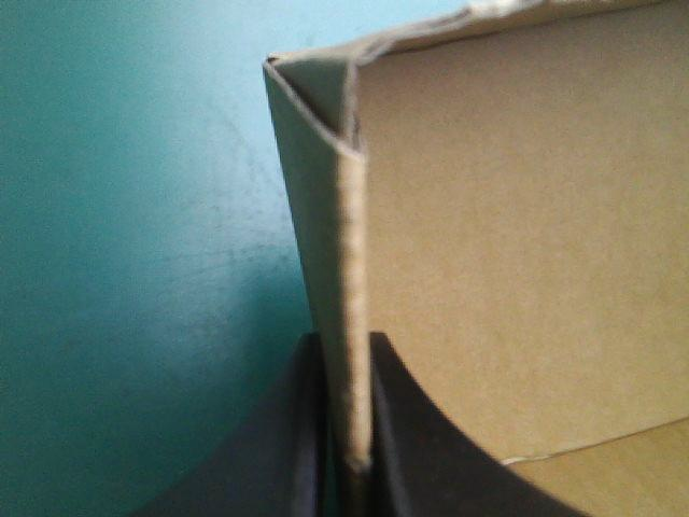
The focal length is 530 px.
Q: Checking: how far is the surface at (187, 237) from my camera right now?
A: 0.280 m
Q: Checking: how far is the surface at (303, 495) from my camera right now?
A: 0.062 m
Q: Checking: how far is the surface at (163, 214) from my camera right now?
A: 0.280 m
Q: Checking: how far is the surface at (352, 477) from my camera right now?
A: 0.089 m
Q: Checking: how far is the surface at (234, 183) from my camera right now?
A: 0.293 m
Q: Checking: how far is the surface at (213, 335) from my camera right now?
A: 0.270 m
